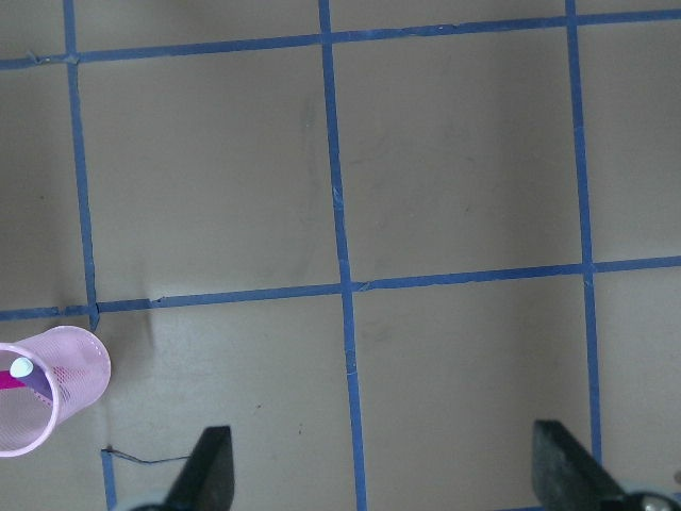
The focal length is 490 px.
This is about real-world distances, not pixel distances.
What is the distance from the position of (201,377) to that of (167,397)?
0.128 ft

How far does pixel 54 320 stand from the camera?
0.48m

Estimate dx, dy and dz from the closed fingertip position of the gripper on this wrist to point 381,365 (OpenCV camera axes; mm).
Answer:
(26, 50, 325)

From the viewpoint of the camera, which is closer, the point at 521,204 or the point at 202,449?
the point at 202,449

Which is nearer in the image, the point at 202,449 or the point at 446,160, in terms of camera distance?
the point at 202,449

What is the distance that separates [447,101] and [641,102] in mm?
189

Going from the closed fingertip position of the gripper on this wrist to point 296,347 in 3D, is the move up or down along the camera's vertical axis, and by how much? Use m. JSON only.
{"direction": "down", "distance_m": 0.032}

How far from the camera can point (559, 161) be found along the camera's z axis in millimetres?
479

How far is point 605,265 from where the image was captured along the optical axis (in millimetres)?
484

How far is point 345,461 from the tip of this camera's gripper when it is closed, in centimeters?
35.9

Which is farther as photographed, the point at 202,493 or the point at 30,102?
the point at 30,102

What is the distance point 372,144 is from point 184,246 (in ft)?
0.68

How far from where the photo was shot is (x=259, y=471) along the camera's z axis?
19.20 inches

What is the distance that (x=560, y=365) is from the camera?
0.49 m

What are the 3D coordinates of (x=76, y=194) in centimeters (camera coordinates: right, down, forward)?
(-25.6, -5.9, 47.4)

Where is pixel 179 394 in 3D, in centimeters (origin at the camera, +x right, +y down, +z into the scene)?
(-16.0, 13.6, 48.4)

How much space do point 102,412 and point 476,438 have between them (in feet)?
1.21

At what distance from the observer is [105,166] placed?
1.554 ft

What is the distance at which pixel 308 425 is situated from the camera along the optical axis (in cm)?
48.7

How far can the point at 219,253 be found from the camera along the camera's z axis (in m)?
0.48

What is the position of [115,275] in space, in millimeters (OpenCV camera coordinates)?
(-219, 19, 478)

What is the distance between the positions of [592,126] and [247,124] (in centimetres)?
33.3

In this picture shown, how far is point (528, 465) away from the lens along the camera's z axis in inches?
19.34

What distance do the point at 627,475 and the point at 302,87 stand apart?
19.68 inches

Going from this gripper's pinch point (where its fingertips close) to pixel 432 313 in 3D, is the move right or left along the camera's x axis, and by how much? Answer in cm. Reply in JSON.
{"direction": "right", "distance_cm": 7.6}
